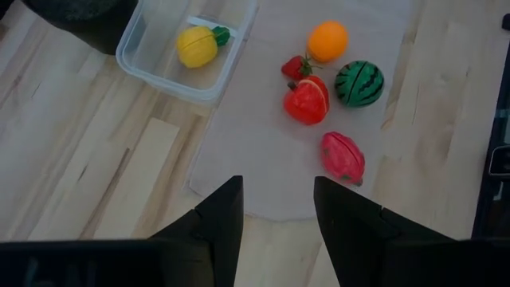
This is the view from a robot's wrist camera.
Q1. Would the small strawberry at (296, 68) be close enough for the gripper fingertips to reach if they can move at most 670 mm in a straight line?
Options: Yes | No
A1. Yes

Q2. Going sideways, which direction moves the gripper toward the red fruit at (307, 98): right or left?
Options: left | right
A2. right

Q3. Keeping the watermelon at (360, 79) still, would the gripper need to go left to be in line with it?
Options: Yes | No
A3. No

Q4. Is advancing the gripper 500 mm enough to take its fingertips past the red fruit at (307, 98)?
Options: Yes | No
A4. Yes

